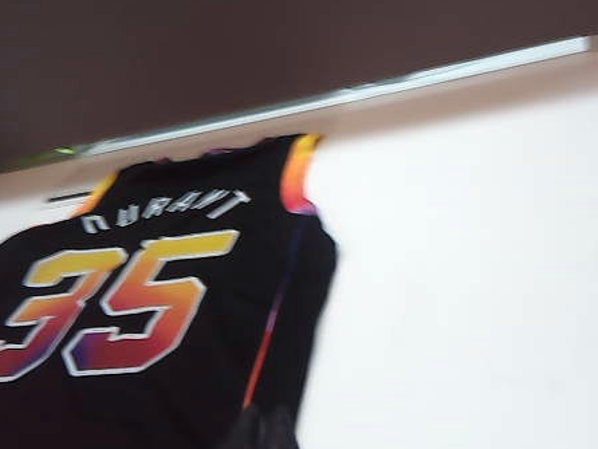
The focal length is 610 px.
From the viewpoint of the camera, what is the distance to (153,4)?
686 millimetres

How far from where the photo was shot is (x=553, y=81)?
0.630 metres

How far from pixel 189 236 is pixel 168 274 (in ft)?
0.180

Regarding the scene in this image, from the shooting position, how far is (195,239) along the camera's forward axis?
571 mm

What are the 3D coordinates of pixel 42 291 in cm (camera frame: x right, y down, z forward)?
(-23.6, 6.1, 58.0)

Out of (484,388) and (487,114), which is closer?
(484,388)

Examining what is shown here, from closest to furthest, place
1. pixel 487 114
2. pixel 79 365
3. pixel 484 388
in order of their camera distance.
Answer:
pixel 484 388 < pixel 79 365 < pixel 487 114

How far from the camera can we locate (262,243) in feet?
1.734

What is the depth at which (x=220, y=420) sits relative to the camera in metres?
0.373

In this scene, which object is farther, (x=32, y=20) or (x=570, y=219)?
(x=32, y=20)

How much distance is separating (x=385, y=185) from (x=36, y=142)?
535mm

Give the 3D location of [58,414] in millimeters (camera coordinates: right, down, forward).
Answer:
(-163, 128, 430)

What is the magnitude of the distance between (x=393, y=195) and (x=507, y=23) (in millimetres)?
243

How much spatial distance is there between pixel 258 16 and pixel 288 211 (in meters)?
0.248

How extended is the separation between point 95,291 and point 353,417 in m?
0.291

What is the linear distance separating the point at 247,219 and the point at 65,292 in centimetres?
17.5

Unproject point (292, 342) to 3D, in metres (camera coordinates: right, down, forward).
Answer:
(-0.004, 0.078, 0.410)

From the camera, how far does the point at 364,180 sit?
579 mm

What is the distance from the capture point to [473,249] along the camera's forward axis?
1.449 feet

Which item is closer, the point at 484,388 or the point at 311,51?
the point at 484,388

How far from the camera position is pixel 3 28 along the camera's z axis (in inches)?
29.31

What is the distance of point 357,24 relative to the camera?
2.155 feet

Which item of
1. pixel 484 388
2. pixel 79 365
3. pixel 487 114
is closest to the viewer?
pixel 484 388
